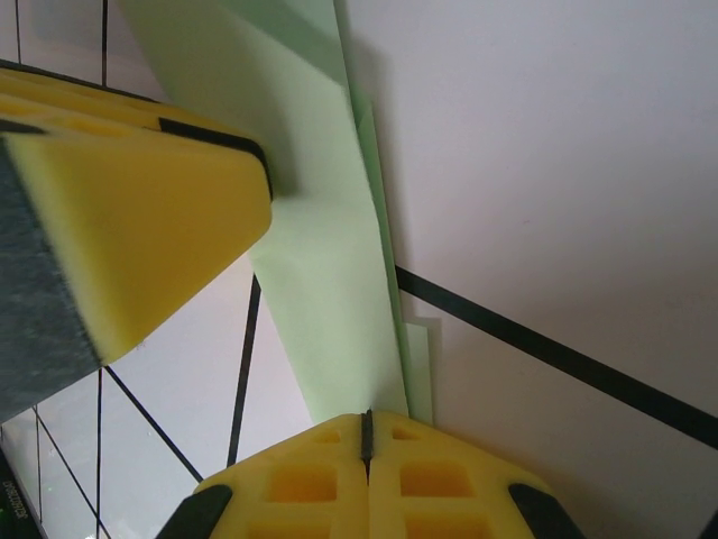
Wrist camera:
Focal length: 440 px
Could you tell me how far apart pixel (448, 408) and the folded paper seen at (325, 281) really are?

3.7 cm

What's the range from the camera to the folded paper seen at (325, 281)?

9.9 cm

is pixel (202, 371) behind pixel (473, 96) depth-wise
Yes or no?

Yes

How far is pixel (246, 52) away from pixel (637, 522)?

11.7 cm

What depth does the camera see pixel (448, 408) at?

8.4 cm

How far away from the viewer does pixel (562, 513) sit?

5.6 cm

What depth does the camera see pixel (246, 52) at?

10.2 cm

